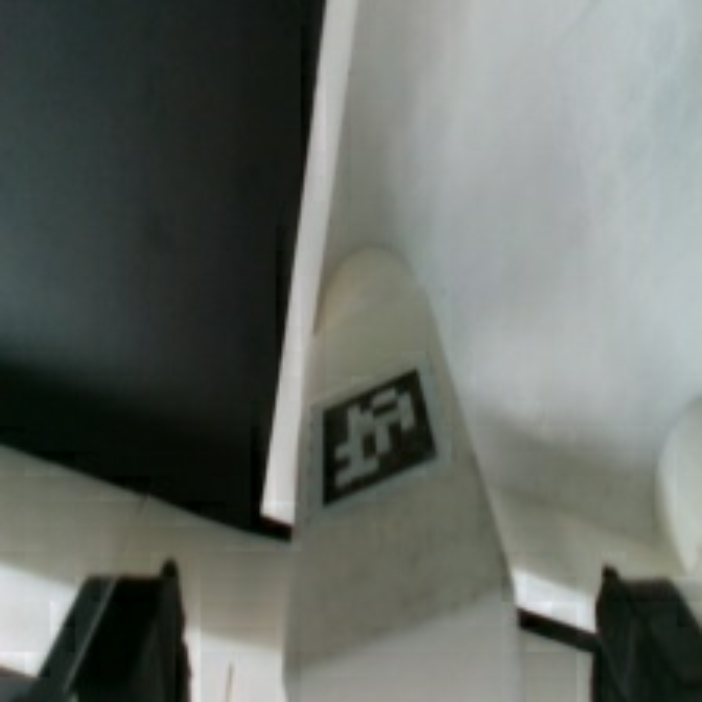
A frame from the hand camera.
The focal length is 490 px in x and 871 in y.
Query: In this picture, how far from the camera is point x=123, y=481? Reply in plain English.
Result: The depth of point x=123, y=481 is 0.162 m.
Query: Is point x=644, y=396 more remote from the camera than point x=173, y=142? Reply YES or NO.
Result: YES
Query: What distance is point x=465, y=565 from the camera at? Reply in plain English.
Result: From the lens, point x=465, y=565 is about 0.068 m away.
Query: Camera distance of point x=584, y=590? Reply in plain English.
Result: In camera coordinates, point x=584, y=590 has a depth of 0.150 m.
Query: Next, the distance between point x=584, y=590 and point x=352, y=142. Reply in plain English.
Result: Between point x=584, y=590 and point x=352, y=142, the distance is 0.102 m.
